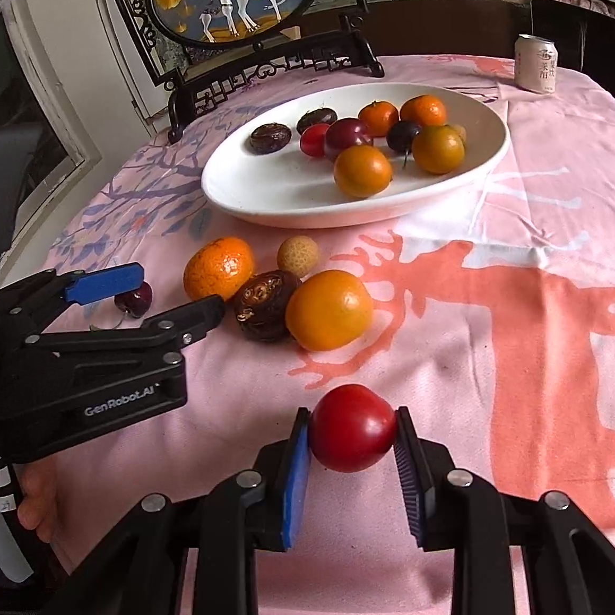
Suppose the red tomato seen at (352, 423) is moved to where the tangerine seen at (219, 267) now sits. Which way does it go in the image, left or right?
left
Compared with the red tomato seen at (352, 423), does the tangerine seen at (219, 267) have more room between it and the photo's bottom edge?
yes
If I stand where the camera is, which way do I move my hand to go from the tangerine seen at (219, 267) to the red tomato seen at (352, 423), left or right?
right
